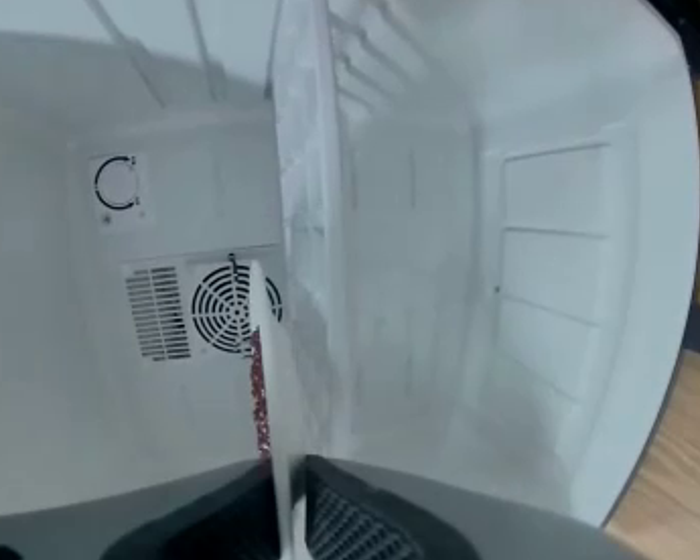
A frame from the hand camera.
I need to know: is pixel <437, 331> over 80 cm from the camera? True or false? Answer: False
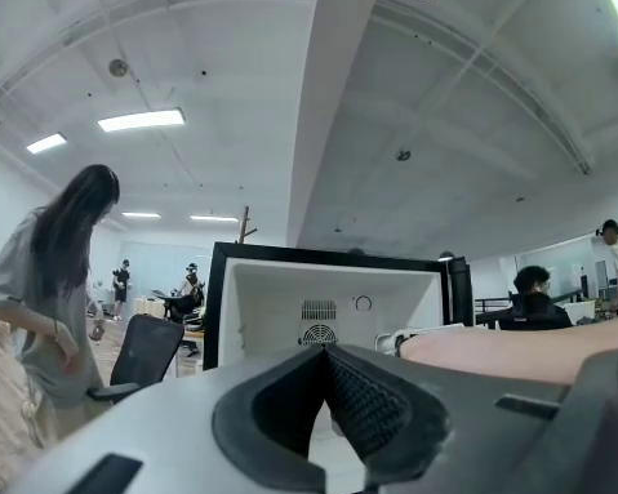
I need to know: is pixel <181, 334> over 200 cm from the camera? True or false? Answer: False
